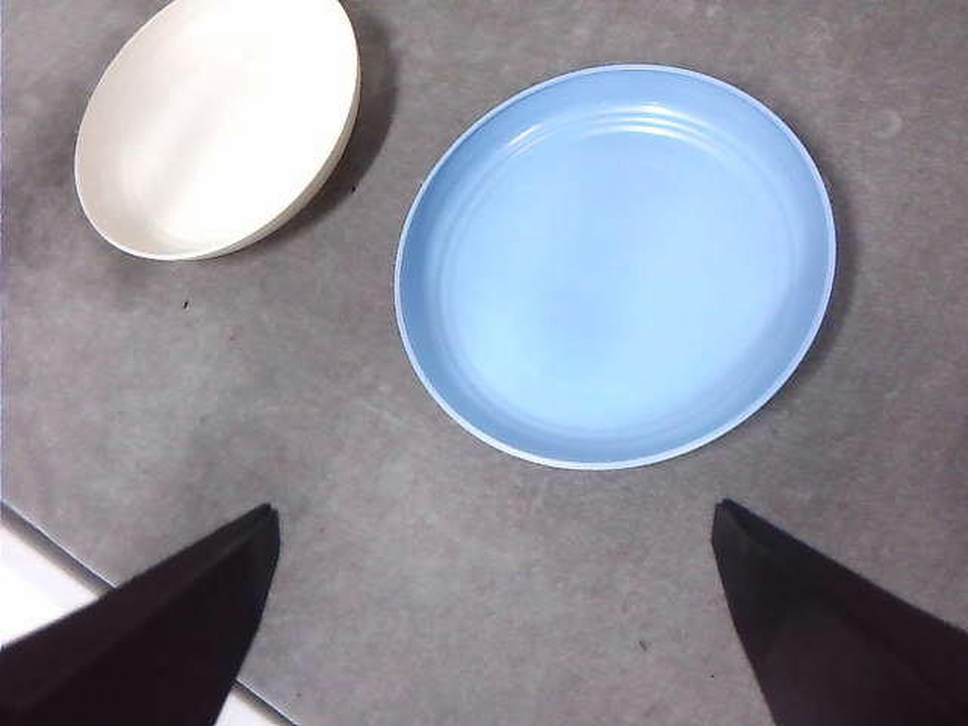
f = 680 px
(1) Does the blue plate at x=616, y=265 measure less than 9.8 cm from side to side? Answer in JSON.
Solution: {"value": false}
(2) Of the white plate at x=220, y=124 and the blue plate at x=616, y=265, which has the smaller depth? Answer in JSON.
Solution: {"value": "blue plate"}
